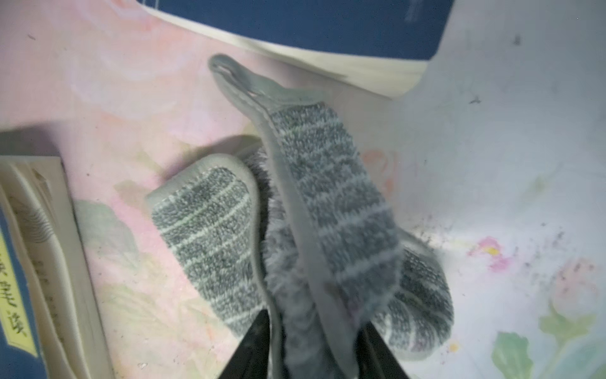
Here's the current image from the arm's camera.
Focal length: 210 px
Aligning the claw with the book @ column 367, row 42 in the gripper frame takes 1.0 inches right and 3.9 inches up.
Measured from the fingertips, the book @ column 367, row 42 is 4.4 inches away.
